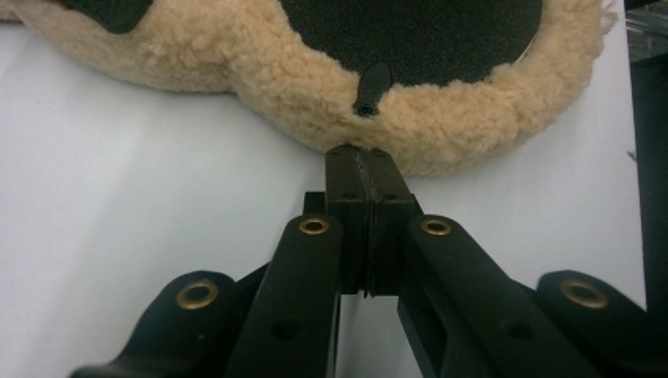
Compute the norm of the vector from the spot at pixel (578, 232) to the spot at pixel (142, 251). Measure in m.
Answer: ~0.139m
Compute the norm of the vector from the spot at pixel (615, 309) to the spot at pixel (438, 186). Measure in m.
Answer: ~0.063m
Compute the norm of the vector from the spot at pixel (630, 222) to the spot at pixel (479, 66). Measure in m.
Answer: ~0.074m
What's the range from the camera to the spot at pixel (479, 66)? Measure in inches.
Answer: ~4.2in
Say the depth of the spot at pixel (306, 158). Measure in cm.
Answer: ~11.7cm
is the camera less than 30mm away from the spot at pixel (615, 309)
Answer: no
